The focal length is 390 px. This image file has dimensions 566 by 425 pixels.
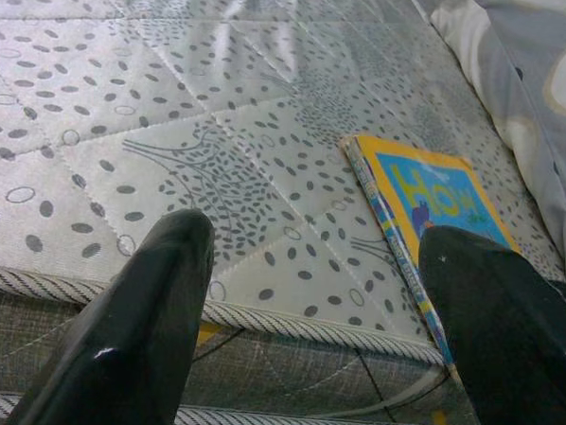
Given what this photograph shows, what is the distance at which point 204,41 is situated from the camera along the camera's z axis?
317 millimetres

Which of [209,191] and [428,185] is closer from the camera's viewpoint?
[209,191]

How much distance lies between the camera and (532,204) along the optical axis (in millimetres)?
428

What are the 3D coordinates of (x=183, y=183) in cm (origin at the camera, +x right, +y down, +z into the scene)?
(-5.8, -1.7, 22.3)

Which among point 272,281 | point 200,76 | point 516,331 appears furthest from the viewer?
point 200,76

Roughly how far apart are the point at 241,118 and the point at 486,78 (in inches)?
16.65

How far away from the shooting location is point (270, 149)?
272 millimetres

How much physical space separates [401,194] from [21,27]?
280mm

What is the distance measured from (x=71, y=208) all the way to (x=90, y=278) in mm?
38

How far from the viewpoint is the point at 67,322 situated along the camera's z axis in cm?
16.8

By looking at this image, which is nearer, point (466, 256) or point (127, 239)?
point (466, 256)

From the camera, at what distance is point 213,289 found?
0.637 feet

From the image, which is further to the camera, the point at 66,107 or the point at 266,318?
the point at 66,107

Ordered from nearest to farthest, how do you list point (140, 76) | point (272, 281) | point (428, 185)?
point (272, 281) → point (140, 76) → point (428, 185)

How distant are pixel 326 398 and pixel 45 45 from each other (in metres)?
0.275

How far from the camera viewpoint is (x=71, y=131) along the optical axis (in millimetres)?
212

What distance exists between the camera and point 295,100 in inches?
12.74

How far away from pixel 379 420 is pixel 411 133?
26.6 centimetres

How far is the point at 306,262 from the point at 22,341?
14.2 cm

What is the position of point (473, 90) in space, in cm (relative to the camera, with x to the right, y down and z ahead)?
(29.0, -18.5, 56.5)

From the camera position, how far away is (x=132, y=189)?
20.6 centimetres

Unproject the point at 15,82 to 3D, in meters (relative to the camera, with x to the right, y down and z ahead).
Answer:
(-0.149, -0.072, 0.215)

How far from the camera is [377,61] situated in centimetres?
45.6
